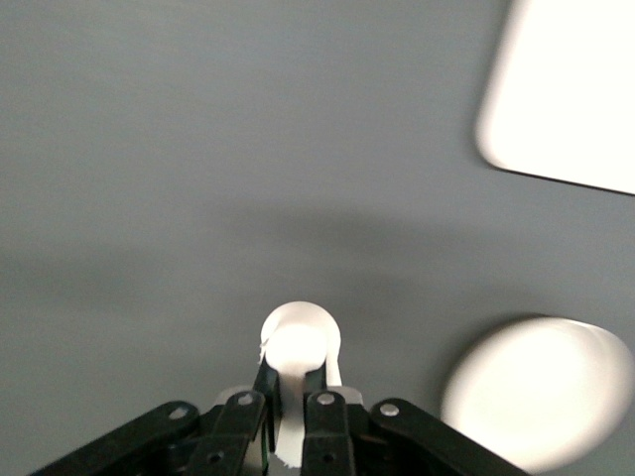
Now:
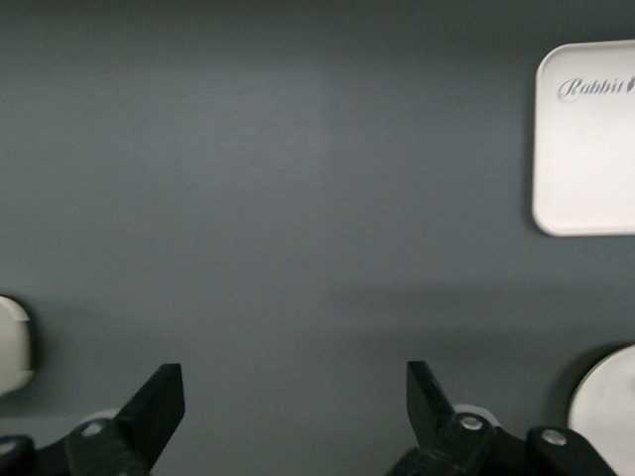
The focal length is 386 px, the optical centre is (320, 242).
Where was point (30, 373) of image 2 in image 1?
out of view
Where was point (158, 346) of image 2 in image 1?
out of view
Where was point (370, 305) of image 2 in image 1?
[224, 220]
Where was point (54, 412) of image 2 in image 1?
out of view
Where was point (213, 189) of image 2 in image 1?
out of view
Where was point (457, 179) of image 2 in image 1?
[388, 52]
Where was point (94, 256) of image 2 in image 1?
out of view
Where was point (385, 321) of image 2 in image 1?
[243, 246]
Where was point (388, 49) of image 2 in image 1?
out of view
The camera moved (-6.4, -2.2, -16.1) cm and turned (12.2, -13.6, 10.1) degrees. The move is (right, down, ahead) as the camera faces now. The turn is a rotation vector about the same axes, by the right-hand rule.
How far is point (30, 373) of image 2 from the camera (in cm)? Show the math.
Match in image 1: out of view, so can't triangulate
Depth by eye ≈ 52.8 cm
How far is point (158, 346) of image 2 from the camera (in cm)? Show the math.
Match in image 1: out of view, so can't triangulate
Depth by eye ≈ 52.1 cm
